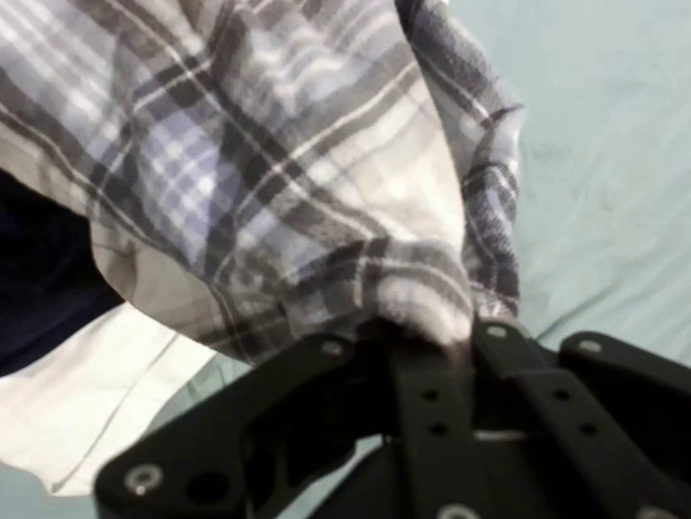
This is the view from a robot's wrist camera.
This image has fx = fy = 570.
[INFO] point-to-point distance the surface at (412,499)–the white cloth at (49,417): 16.8 in
[INFO] the white cloth at (49,417) depth (from camera): 16.5 in
[INFO] the surface at (194,381) depth estimate: 20.2 in
[INFO] Distance (the surface at (631,298), the surface at (656,149)): 7.8 in
